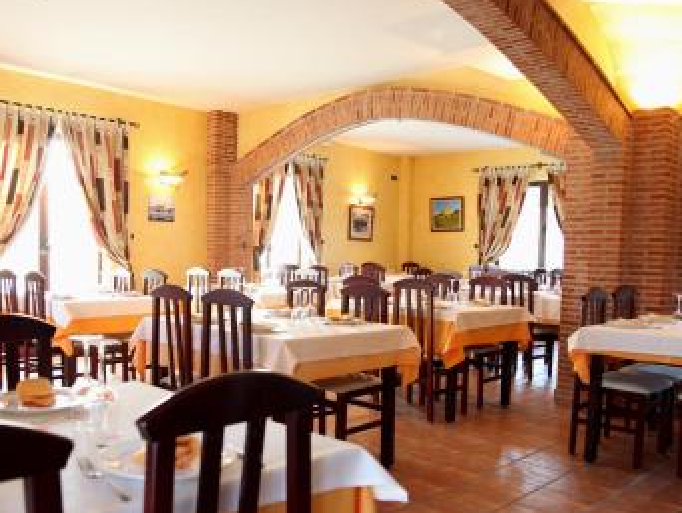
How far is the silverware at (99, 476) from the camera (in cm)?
150.7
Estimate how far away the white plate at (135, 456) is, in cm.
155.2
